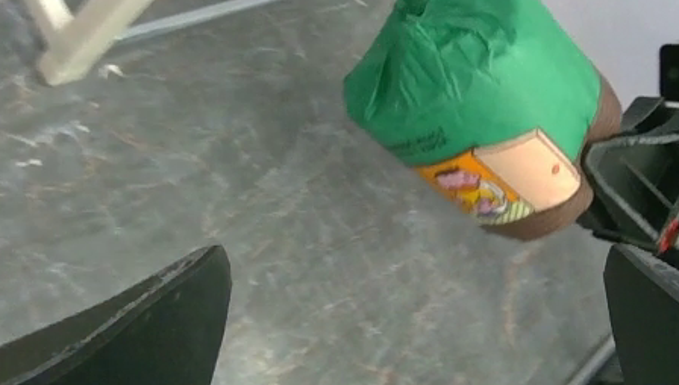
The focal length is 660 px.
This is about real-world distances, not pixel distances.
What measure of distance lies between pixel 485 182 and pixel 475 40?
7.2 centimetres

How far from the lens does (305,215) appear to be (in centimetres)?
43.6

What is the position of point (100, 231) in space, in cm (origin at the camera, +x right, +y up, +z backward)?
(-11.8, -1.9, -34.7)

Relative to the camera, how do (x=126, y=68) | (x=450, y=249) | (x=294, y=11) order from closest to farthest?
1. (x=126, y=68)
2. (x=294, y=11)
3. (x=450, y=249)

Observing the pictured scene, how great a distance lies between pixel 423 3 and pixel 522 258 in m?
0.336

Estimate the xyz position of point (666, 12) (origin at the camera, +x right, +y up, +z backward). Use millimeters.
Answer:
(392, 217, -740)

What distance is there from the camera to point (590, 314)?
0.634m

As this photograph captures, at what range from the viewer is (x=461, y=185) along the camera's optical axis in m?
0.324

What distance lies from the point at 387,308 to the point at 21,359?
0.380 meters

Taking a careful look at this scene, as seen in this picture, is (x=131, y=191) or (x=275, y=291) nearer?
(x=131, y=191)

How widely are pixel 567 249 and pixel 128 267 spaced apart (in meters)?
0.449

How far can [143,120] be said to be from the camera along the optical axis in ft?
1.252

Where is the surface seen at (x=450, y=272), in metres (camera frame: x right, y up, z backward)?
(0.089, -0.063, -0.515)

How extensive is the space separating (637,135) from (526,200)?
99 mm

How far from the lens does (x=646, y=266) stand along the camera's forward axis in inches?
4.66

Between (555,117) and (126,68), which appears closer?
(555,117)

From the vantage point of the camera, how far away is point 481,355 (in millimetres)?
504

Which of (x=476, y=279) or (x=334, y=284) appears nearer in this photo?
(x=334, y=284)

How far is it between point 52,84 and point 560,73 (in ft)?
0.836

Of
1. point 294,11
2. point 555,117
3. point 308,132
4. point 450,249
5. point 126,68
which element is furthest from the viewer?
point 450,249

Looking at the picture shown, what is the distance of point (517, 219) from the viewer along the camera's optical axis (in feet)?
1.099

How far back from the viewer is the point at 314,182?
451mm

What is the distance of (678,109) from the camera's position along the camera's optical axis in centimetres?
40.0
